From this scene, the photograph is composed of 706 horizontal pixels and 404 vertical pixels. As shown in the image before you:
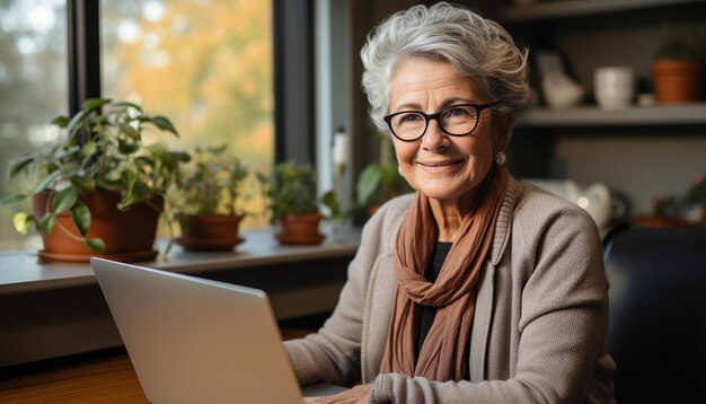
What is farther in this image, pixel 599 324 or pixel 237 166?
pixel 237 166

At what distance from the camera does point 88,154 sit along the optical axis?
1.78 metres

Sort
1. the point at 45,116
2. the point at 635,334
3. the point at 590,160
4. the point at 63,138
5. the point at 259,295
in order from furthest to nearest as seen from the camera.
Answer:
1. the point at 590,160
2. the point at 45,116
3. the point at 63,138
4. the point at 635,334
5. the point at 259,295

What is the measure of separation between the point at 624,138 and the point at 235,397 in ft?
8.57

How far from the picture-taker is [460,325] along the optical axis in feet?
4.90

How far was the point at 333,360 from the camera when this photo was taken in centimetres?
163

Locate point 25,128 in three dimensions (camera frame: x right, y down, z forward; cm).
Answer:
(-99, -22, 256)

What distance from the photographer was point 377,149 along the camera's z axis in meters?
2.86

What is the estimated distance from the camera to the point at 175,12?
3.58 meters

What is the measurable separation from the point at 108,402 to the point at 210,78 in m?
2.81

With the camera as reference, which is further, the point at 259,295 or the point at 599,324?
the point at 599,324

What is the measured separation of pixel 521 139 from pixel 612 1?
2.24 ft

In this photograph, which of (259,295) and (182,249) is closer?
(259,295)

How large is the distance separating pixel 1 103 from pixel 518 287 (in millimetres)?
1911

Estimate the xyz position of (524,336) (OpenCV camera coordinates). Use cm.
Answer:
(28, 22, 139)

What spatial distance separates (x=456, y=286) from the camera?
4.91ft

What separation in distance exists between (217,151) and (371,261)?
0.64 meters

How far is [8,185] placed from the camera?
5.91ft

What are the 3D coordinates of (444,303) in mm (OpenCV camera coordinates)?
(165, 182, 1521)

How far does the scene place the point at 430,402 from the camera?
4.20 ft

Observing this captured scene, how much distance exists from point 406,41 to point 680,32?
2.02 m

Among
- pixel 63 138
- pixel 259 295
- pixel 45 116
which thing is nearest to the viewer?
pixel 259 295

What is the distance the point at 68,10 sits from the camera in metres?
2.21
